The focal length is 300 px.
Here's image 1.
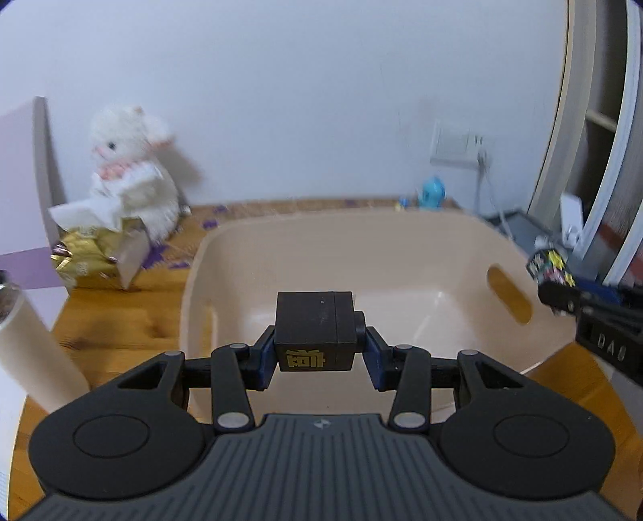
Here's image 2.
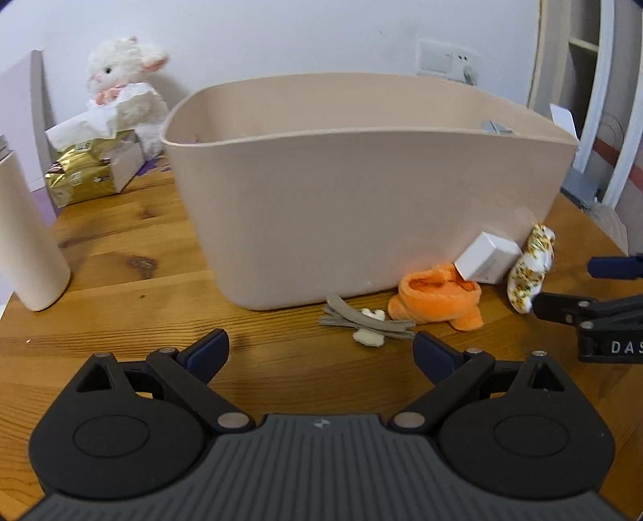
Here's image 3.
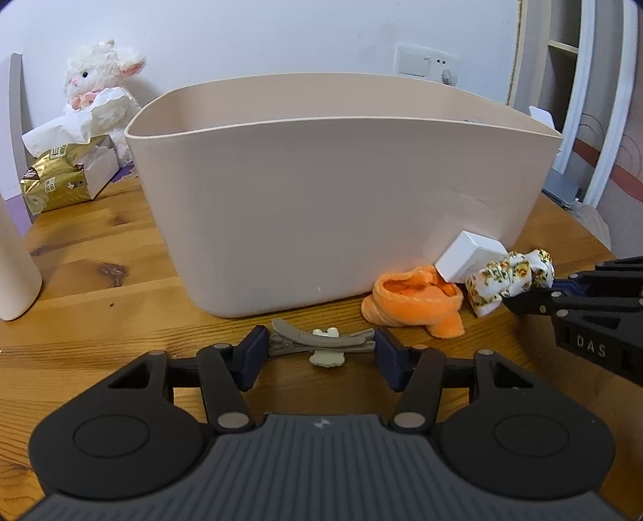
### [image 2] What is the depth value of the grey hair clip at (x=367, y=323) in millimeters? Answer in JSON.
{"estimate_mm": 171}

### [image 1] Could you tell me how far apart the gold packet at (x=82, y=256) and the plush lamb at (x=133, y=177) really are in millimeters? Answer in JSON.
{"estimate_mm": 135}

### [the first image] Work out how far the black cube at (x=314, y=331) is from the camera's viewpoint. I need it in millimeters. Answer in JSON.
{"estimate_mm": 131}

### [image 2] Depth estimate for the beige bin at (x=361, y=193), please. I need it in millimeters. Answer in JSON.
{"estimate_mm": 129}

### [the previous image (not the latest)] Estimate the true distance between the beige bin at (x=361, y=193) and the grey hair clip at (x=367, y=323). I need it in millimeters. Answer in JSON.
{"estimate_mm": 79}

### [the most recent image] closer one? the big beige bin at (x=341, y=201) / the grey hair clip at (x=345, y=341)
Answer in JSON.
{"estimate": "big beige bin"}

